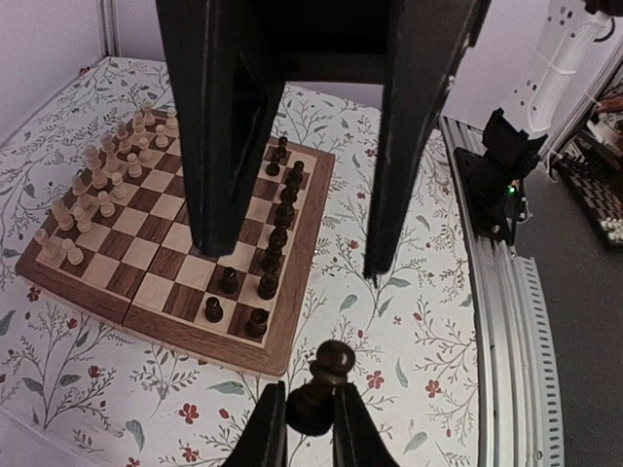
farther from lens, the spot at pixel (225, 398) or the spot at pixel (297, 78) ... The spot at pixel (225, 398)
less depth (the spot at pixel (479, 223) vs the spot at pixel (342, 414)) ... The spot at pixel (342, 414)
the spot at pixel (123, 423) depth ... 21 cm
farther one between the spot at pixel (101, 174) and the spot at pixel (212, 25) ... The spot at pixel (101, 174)
